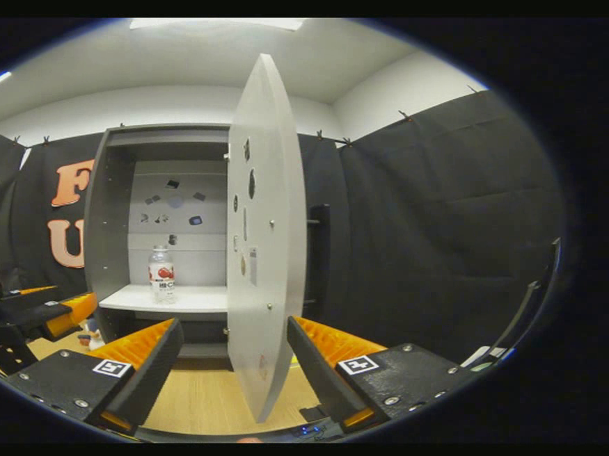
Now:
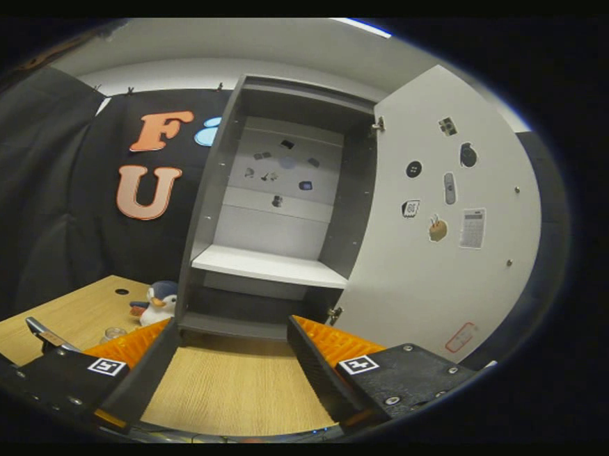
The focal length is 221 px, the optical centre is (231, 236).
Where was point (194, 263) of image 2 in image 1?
[101, 303]
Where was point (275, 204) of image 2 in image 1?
[171, 243]
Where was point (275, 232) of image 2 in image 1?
[177, 265]
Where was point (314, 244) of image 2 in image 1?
[216, 271]
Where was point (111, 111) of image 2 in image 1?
[32, 164]
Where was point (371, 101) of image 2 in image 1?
[228, 127]
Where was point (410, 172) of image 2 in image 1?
[234, 206]
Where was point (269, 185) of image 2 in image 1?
[163, 226]
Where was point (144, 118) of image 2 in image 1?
[59, 170]
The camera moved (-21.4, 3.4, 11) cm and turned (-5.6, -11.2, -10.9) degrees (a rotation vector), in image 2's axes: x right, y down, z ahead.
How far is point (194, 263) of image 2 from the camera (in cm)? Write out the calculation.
In image 1: (101, 303)
Lens distortion: too large to triangulate
Estimated depth ≈ 51.7 cm
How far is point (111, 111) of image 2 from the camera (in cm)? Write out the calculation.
In image 1: (32, 164)
Lens distortion: too large to triangulate
Estimated depth ≈ 90.9 cm
